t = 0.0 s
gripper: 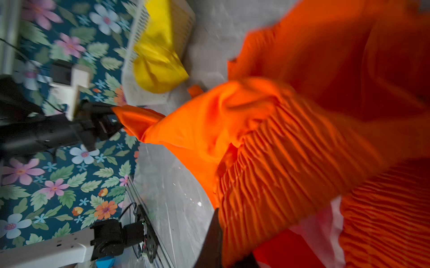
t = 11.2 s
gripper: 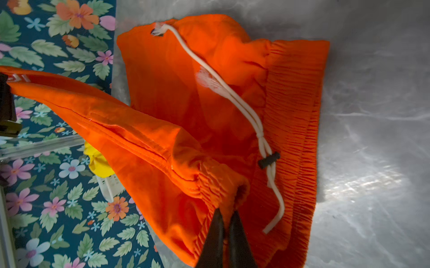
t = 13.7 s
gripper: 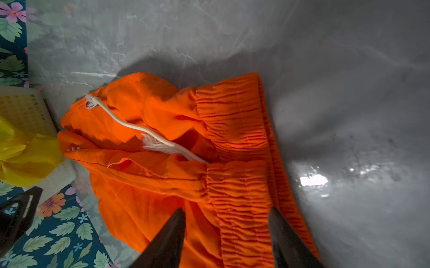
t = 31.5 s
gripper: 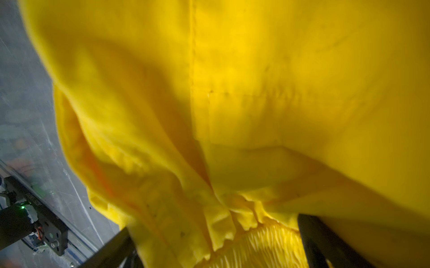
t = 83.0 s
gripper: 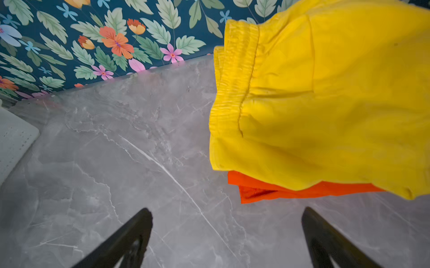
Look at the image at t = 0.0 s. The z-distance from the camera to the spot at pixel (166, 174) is forty-seven centimetres.
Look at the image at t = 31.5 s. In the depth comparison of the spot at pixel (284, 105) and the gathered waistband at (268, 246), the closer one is the spot at pixel (284, 105).
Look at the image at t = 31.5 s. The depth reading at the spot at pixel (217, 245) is eleven centimetres.
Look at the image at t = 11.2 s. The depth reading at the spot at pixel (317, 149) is fourteen centimetres.
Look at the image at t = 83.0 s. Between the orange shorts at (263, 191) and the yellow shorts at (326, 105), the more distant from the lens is the orange shorts.
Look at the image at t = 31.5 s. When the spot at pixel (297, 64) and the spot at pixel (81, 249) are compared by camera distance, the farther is the spot at pixel (81, 249).
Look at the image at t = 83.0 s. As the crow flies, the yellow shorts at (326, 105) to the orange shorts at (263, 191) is fourteen centimetres.
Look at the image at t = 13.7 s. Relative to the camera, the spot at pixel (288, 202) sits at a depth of eleven centimetres.
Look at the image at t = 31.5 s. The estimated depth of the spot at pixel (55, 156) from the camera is twenty-five centimetres.
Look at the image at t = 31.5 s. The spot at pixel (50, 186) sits twenty-eight centimetres from the camera.
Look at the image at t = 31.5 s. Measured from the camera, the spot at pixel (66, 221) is twenty-eight centimetres away.
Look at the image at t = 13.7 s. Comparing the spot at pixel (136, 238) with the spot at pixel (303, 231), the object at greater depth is the spot at pixel (136, 238).
